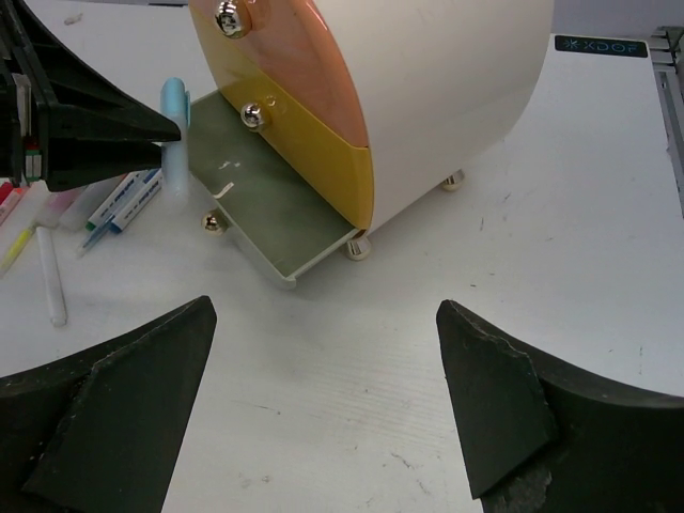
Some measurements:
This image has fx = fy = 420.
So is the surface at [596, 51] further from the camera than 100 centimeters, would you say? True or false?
false

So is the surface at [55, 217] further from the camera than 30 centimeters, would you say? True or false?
true

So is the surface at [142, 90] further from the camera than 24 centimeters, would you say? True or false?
true

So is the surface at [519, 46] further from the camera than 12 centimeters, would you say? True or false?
true

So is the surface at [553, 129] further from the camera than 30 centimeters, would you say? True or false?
true

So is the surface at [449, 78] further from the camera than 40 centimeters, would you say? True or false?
false

